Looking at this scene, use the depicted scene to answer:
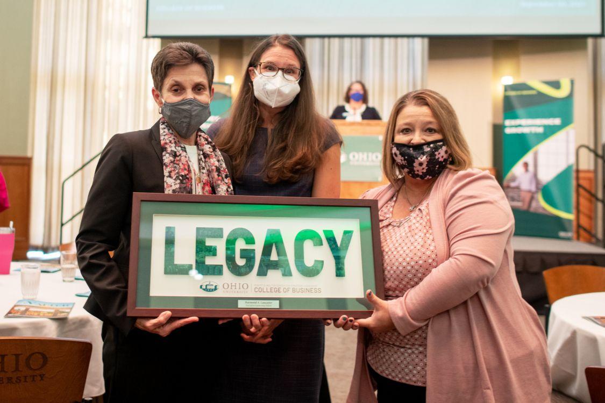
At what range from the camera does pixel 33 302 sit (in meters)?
1.99

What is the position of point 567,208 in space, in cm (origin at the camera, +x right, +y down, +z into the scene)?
(384, 11, 705)

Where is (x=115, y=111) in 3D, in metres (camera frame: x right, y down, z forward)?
(-3.17, -1.53, 8.26)

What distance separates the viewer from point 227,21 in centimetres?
720

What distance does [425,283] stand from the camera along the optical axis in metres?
1.28

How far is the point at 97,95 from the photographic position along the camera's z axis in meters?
8.23

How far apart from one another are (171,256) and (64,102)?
313 inches

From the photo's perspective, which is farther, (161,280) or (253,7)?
(253,7)

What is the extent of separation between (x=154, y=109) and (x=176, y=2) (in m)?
1.94

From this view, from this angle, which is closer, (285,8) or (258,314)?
(258,314)

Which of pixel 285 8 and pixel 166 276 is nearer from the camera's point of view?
pixel 166 276

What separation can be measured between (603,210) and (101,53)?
860cm

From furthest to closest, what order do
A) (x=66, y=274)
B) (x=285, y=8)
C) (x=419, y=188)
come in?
(x=285, y=8) → (x=66, y=274) → (x=419, y=188)

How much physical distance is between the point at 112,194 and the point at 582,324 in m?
2.08

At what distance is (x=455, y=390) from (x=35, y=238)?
808cm

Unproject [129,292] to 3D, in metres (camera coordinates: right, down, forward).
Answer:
(-0.43, 0.22, 1.20)

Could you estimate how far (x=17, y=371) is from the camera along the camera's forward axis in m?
1.41

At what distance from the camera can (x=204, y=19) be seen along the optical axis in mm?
7219

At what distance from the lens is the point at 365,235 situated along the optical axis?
136cm

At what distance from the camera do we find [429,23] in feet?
23.1

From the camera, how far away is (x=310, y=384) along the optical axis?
157cm

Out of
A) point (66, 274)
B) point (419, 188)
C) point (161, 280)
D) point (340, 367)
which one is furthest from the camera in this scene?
point (340, 367)

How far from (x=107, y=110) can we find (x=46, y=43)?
142 cm
